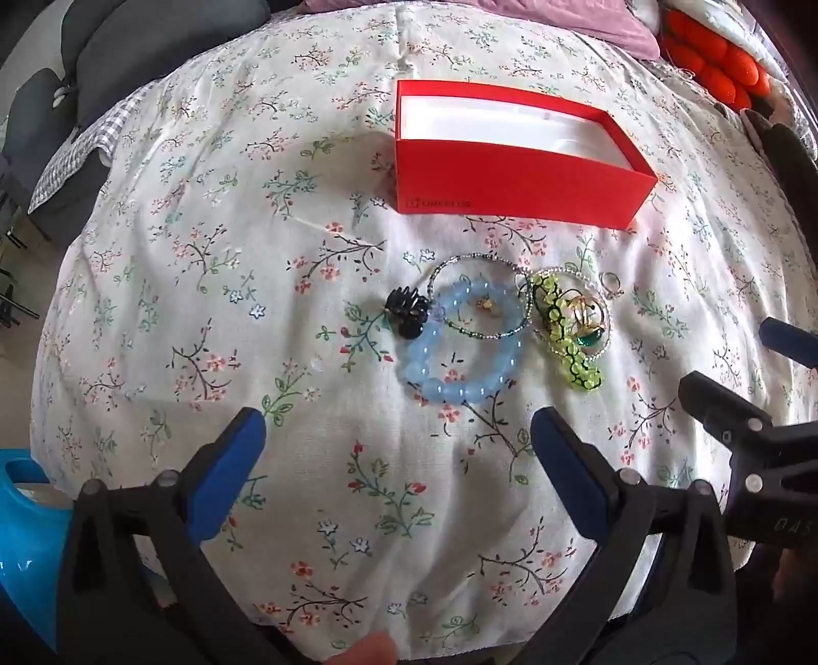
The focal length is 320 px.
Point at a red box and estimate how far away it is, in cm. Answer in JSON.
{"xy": [470, 176], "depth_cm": 16.6}
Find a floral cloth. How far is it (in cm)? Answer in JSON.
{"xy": [240, 255], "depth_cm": 18.8}
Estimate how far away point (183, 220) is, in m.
0.21
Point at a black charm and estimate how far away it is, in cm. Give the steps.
Location: (407, 306)
Edges: (399, 288), (421, 332)
Apparent size = sqrt((421 - 399)^2 + (332 - 288)^2) = 49 px
Physical size: about 2.5 cm
Depth = focal length * physical size / apparent size = 320 * 2.5 / 49 = 16.3 cm
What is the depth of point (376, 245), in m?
0.18
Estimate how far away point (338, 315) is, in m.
0.17
